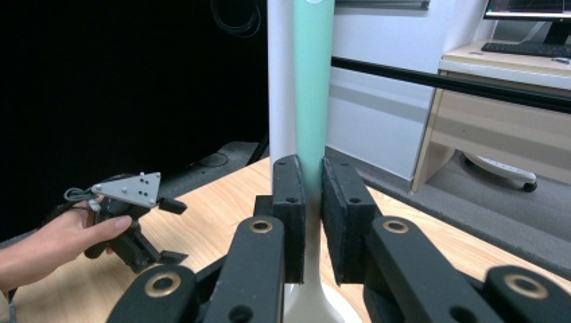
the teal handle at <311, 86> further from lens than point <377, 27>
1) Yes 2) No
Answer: 2
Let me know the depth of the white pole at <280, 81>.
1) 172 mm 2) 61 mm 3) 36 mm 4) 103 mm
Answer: 1
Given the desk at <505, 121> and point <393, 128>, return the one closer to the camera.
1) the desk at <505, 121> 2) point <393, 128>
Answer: 1
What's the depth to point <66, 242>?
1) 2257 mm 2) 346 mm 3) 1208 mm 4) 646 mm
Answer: 2
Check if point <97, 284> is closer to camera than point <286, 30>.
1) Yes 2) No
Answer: 2
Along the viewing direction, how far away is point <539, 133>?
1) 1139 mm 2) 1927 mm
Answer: 1
